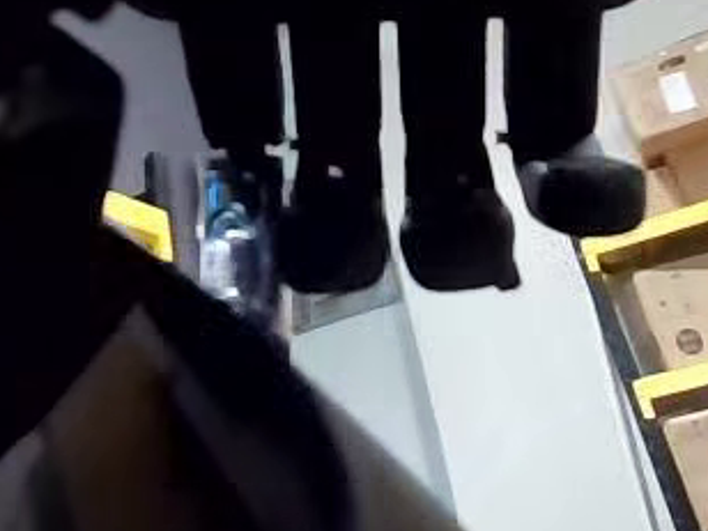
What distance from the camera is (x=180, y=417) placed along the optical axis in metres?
0.080

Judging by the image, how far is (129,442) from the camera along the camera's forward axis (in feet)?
0.269

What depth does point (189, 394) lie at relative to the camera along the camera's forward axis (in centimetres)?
7.9

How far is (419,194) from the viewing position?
0.118 meters

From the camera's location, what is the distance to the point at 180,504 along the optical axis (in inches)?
3.16

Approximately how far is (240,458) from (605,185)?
0.087m

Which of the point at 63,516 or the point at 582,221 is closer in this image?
the point at 63,516

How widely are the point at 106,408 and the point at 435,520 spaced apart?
39mm

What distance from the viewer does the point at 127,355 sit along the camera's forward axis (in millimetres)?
76

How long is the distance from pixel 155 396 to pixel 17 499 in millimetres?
21

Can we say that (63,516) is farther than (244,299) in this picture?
No

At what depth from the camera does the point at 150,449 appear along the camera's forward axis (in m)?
0.082

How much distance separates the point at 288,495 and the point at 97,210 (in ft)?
0.120

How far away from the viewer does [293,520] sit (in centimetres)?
7.6

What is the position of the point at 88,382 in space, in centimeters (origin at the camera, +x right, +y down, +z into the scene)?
(-2.9, 1.3, 7.8)

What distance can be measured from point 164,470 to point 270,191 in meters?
0.050

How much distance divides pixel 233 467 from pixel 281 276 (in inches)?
1.76

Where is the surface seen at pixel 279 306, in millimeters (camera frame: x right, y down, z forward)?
(-13, 7, 123)

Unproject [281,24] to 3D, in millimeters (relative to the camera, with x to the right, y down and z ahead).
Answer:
(-10, -32, 89)

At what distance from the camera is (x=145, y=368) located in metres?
0.077
